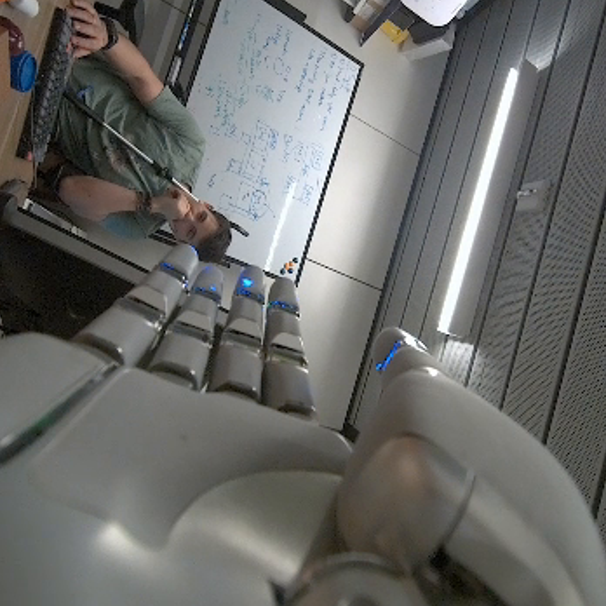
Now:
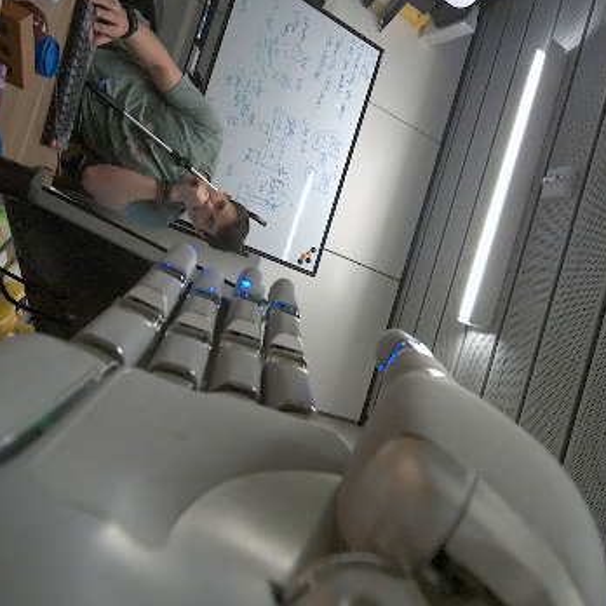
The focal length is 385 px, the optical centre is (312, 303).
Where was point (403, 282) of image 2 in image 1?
[384, 293]
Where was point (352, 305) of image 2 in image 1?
[334, 314]
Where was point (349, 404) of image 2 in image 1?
[331, 413]
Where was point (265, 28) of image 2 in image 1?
[247, 41]
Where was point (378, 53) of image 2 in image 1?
[359, 67]
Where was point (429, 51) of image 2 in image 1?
[408, 66]
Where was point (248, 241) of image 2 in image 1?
[230, 251]
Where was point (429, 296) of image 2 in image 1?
[409, 307]
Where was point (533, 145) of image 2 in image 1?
[508, 160]
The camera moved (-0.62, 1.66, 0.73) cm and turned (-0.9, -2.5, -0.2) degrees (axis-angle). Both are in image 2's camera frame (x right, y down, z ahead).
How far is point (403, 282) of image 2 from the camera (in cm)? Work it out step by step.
In image 1: (384, 293)
Lens distortion: small
Without the rotation = (384, 293) rotated by (0.9, 2.5, 0.2) degrees = (402, 287)
Shift in y = 287 - 282 = 5 px, too small to triangulate
Depth by eye ~ 242.6 cm
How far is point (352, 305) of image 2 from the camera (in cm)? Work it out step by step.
In image 1: (334, 314)
Lens distortion: small
Without the rotation = (334, 314) rotated by (0.9, 2.5, 0.2) degrees = (351, 308)
Shift in y = 308 - 305 = 3 px, too small to triangulate
Depth by eye ~ 237.0 cm
